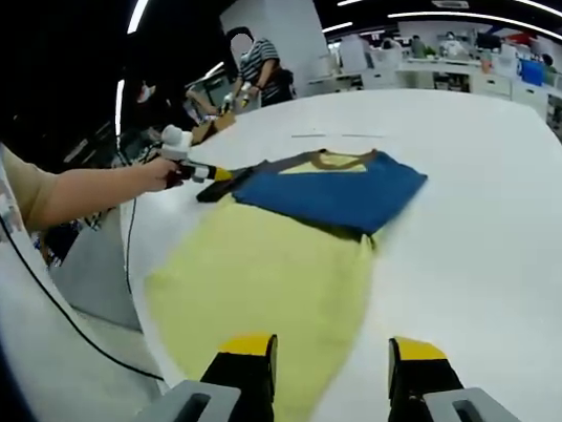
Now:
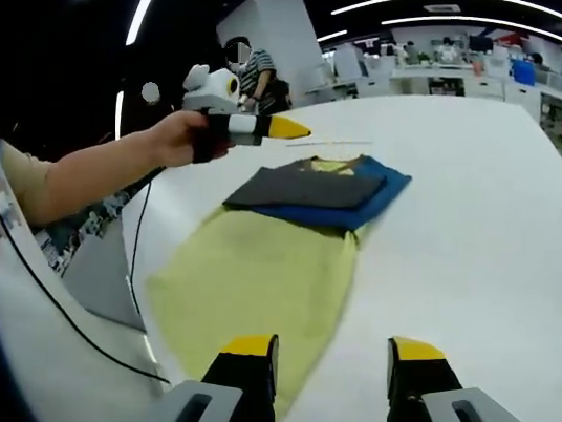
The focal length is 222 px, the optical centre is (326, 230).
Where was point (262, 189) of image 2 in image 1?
[266, 184]
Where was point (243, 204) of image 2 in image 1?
[247, 198]
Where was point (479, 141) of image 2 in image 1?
[493, 141]
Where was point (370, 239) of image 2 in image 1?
[387, 243]
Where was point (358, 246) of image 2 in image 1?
[374, 250]
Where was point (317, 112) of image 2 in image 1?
[322, 104]
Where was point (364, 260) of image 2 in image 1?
[381, 265]
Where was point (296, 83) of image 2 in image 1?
[300, 72]
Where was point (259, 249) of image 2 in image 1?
[265, 249]
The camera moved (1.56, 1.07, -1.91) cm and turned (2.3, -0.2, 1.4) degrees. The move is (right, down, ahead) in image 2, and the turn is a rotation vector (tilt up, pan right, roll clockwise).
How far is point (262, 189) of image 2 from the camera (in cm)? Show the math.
Match in image 1: (266, 184)
Lens distortion: small
Without the rotation = (266, 184) rotated by (-2.3, 0.2, -1.4) degrees = (266, 195)
Shift in y = 195 - 189 = 6 px, too small to triangulate
Estimated depth ≈ 40.6 cm
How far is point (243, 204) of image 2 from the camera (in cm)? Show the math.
Match in image 1: (247, 198)
Lens distortion: small
Without the rotation = (247, 198) rotated by (-2.3, 0.2, -1.4) degrees = (248, 209)
Shift in x = 248 - 243 = 5 px, too small to triangulate
Estimated depth ≈ 38.6 cm
